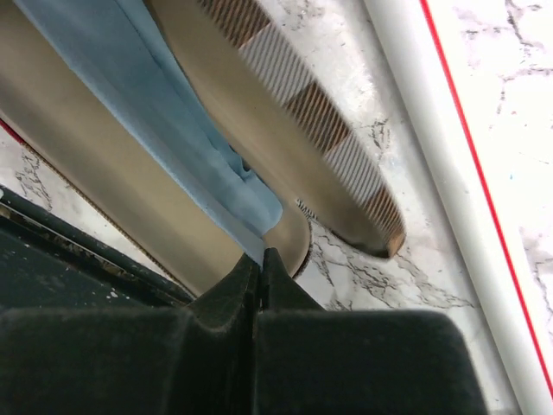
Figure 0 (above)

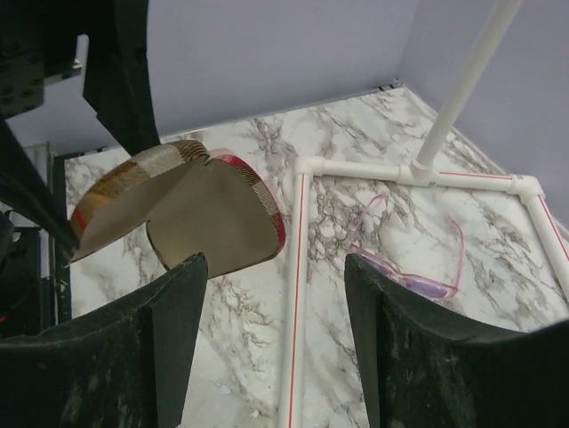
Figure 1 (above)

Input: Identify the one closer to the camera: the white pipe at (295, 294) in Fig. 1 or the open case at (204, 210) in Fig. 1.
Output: open case
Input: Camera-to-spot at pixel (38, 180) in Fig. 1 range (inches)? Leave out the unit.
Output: 6.2
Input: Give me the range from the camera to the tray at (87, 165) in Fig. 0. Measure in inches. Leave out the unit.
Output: 5.9
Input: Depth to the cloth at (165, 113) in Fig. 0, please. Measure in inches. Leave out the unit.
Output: 5.7
